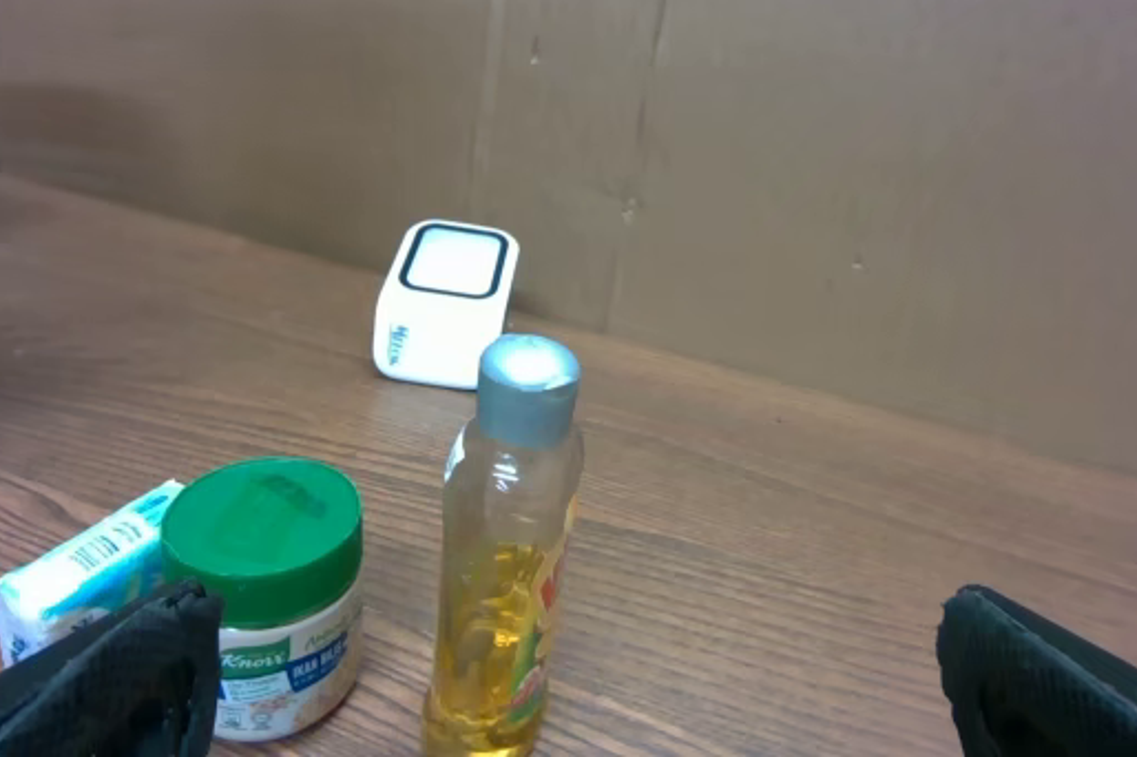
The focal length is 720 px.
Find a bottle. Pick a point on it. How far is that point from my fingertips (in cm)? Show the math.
Where the fingertips would meet: at (595, 618), depth ≈ 9.5 cm
Bottle: at (518, 450), depth ≈ 21.7 cm
Ahead = object depth - fingertip depth = 21.7 - 9.5 = 12.2 cm
Right of the fingertips ≈ -2.3 cm
Down from the fingertips ≈ -0.6 cm
Distance = √(ahead² + right² + down²) = √(12.2² + (-2.3)² + (-0.6)²) = 12.4 cm
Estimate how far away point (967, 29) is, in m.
0.498
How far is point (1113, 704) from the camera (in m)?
0.065
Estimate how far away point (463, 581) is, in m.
0.233
